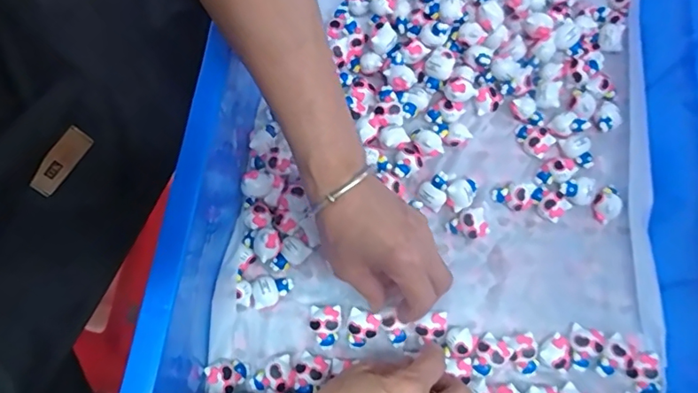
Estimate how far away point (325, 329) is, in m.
0.41
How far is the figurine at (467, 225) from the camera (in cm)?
44.5
